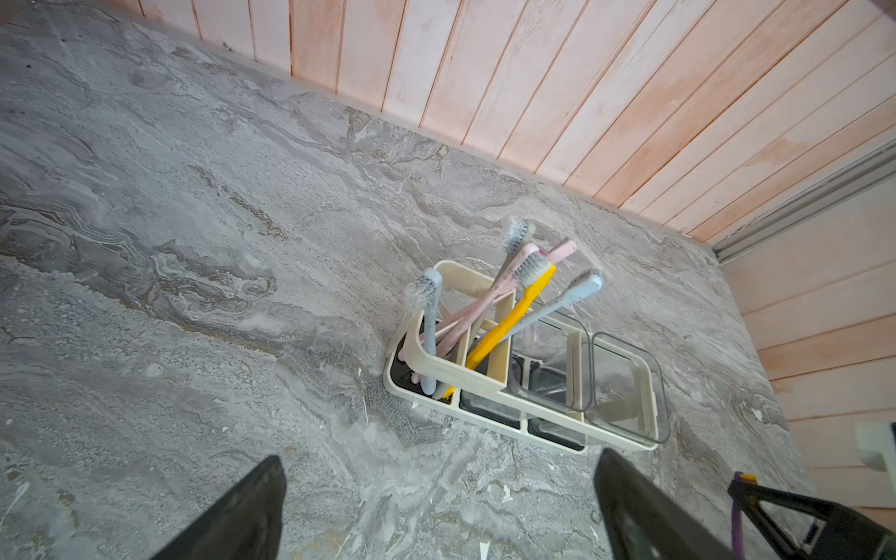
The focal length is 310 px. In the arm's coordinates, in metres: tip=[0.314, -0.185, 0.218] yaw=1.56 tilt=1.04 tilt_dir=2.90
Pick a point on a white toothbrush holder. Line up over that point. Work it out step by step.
White toothbrush holder: pixel (446, 366)
Where the gripper would land: (352, 475)
Error right in the picture ≈ 0.039 m
Error up in the picture ≈ 0.057 m
Picture right, in the arm's axes = (cos(yaw), sin(yaw)) = (cos(1.56), sin(1.56)) = (0.011, 1.000)
Picture up, in the arm's axes = (-sin(yaw), cos(yaw)) = (-1.000, 0.011)
Move = error right × picture right + error up × picture up = 0.039 × (0.011, 1.000) + 0.057 × (-1.000, 0.011) = (-0.057, 0.040) m
New position = tip + move = (0.314, -0.185) + (-0.057, 0.040) = (0.257, -0.145) m
Length of the move = √((-0.057)² + 0.040²) = 0.070 m
Lined up already (within 0.02 m)? 0.070 ≥ 0.02, so no
